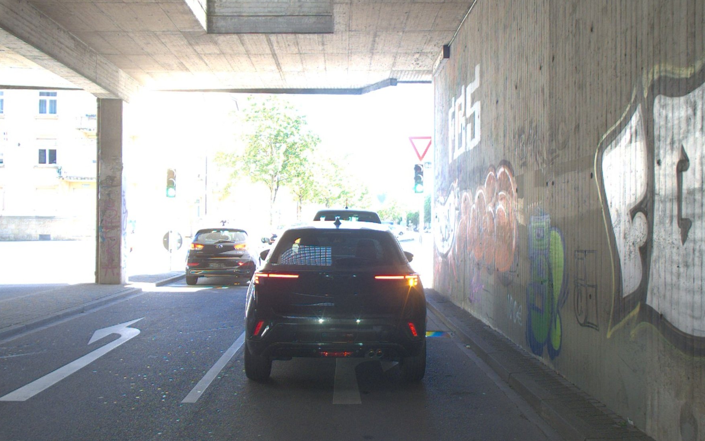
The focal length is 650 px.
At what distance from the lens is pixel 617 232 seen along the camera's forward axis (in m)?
5.18

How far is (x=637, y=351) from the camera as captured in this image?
15.7 feet

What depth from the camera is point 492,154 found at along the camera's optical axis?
942cm

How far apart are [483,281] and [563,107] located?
13.8ft

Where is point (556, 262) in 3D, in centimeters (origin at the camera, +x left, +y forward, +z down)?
(-209, 657, 41)

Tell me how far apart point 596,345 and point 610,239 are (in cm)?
94

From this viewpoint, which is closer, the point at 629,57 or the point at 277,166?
the point at 629,57

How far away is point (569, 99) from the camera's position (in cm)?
622

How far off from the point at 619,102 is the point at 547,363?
9.32ft

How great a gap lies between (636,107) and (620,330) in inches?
65.4

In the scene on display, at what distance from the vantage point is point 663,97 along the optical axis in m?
4.41

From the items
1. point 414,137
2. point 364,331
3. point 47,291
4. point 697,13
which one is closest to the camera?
point 697,13

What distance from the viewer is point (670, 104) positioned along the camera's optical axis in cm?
432

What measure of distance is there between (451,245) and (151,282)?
7483 mm

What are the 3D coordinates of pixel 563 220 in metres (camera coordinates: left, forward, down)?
(-2.09, 6.34, 0.00)

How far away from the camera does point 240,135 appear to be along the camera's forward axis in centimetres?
5649

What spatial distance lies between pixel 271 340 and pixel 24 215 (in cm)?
4666

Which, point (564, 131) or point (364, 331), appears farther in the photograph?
point (564, 131)

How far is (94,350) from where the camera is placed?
25.2 ft

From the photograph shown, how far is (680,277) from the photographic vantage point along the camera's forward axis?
4.19 m

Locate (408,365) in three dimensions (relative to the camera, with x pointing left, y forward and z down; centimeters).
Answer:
(-51, 595, 127)

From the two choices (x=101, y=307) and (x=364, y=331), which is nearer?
(x=364, y=331)

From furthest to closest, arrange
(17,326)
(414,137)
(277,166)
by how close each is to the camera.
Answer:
(277,166) > (414,137) > (17,326)
